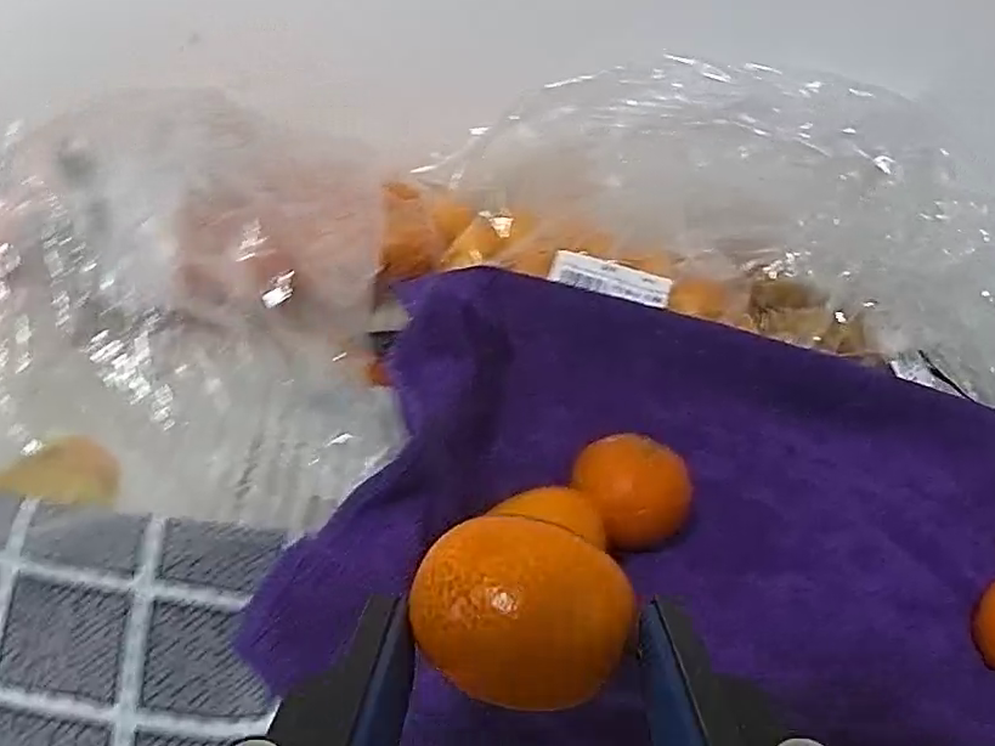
What's the minimum gripper opening that fits around the smooth orange fruit at (520, 610) in centimetres? No need to be exact. Tell me briefly.
Somewhere near 3 cm.
Nearer to camera: the purple towel, or the smooth orange fruit at (520, 610)? Tell me briefly.
The smooth orange fruit is nearer the lens.
